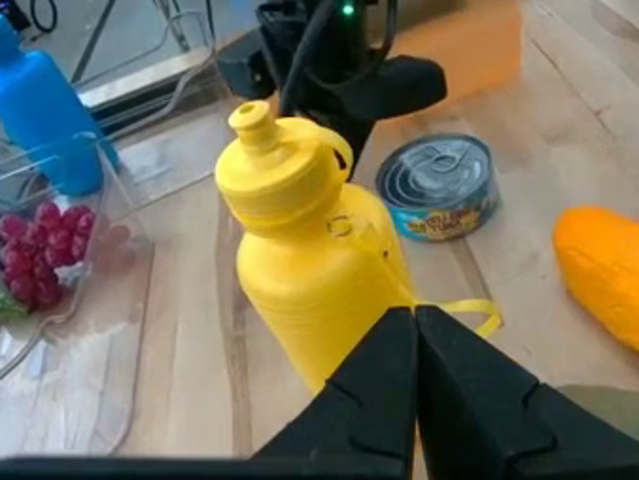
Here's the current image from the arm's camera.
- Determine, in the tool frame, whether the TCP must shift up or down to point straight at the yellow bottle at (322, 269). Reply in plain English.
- In the gripper frame, pointing straight at the yellow bottle at (322, 269) requires the gripper to move down.
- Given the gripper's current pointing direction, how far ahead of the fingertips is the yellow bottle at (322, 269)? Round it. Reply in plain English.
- The approach depth from the fingertips to the yellow bottle at (322, 269) is about 13 cm.
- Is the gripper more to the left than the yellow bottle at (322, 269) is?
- no
